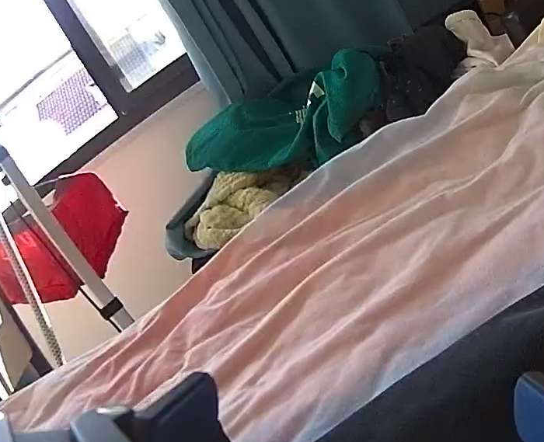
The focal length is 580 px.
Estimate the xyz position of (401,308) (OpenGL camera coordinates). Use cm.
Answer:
(9.1, -6.2, -40.0)

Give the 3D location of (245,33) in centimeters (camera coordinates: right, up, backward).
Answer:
(-9.3, 57.0, -170.9)

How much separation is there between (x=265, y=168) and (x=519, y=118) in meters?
1.023

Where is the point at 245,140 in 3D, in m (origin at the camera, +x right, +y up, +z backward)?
(-0.076, 0.218, -1.578)

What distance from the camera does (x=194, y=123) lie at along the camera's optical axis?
1.846 m

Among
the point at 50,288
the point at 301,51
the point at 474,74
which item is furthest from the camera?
the point at 301,51

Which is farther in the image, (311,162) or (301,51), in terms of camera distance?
(301,51)

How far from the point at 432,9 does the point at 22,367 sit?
1585 mm

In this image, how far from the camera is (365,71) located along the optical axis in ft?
4.453

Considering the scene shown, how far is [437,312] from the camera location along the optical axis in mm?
369

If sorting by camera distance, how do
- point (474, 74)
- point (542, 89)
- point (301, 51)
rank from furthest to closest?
point (301, 51) > point (474, 74) > point (542, 89)

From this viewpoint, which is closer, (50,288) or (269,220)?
(269,220)

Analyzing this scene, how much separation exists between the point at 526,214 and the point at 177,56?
164.0cm

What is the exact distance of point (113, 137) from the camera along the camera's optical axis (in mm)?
1866

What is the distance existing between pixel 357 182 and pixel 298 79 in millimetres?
1157

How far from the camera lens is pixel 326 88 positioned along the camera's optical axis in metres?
1.393

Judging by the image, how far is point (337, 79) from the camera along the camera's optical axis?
1363mm

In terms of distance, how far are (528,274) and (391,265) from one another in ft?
0.443

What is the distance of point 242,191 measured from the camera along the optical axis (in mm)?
1537

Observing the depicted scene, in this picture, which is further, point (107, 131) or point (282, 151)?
point (107, 131)

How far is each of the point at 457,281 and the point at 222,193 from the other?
3.969 ft

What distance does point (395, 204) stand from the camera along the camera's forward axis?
0.543 metres

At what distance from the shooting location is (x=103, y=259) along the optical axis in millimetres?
1450
